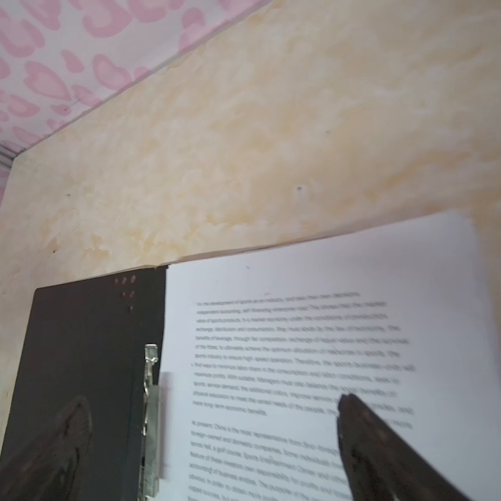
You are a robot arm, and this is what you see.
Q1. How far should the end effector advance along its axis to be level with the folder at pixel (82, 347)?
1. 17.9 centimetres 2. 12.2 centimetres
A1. 1. 17.9 centimetres

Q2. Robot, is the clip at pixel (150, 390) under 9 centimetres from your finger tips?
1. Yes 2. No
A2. 2. No

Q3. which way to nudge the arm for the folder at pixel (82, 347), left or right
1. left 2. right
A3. 1. left

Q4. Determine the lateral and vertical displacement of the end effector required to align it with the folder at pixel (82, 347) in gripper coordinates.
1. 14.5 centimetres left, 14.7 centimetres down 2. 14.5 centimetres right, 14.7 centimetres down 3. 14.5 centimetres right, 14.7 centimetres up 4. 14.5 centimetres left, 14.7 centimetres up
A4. 1. 14.5 centimetres left, 14.7 centimetres down

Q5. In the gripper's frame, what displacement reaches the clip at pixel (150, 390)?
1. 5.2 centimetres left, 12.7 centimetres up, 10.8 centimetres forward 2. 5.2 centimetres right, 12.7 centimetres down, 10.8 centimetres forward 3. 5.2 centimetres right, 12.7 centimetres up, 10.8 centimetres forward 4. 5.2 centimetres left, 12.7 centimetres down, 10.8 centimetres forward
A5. 4. 5.2 centimetres left, 12.7 centimetres down, 10.8 centimetres forward

